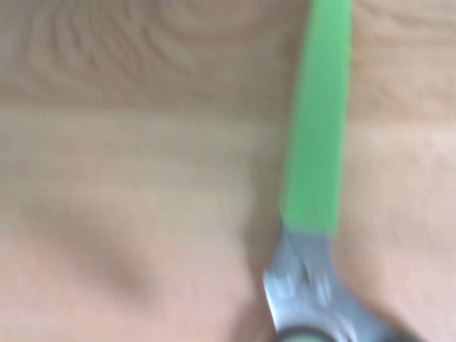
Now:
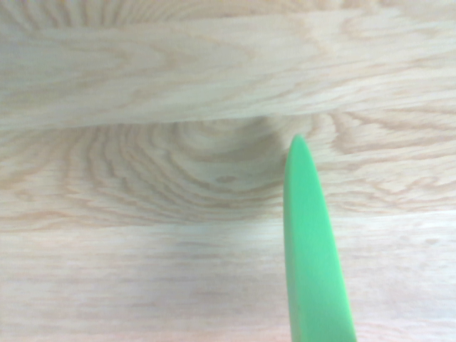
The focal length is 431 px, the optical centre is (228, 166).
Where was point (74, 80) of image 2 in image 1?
out of view
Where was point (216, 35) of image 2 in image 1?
out of view
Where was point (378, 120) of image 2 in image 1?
[399, 18]
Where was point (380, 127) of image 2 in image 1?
[401, 27]
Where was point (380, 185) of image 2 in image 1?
[394, 96]
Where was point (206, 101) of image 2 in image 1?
out of view
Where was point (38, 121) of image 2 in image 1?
out of view
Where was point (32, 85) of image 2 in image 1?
out of view
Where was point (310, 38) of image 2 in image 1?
out of view
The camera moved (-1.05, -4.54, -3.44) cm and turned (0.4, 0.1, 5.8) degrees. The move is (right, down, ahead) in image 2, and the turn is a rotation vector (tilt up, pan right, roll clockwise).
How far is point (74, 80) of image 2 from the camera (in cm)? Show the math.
Same point in image 1: out of view, so can't triangulate
Estimated depth ≈ 23.0 cm
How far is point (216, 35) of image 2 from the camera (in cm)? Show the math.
Same point in image 1: out of view, so can't triangulate
Estimated depth ≈ 22.7 cm
